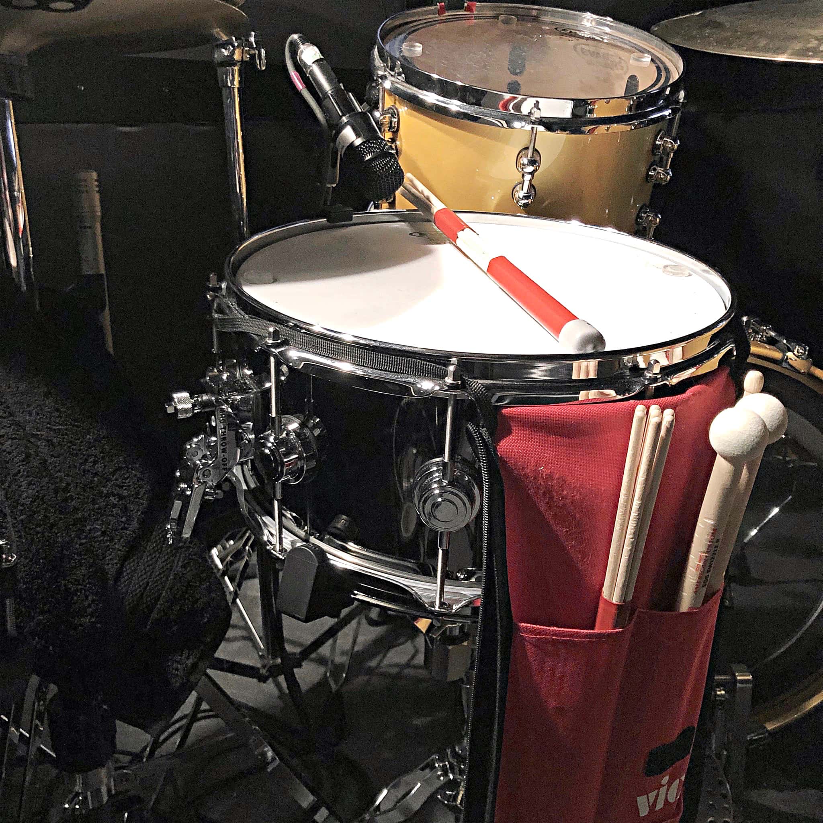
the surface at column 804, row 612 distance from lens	47.0 inches
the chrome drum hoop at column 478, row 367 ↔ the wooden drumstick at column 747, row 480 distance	7.5 inches
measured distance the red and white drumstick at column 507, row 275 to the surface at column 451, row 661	11.2 inches
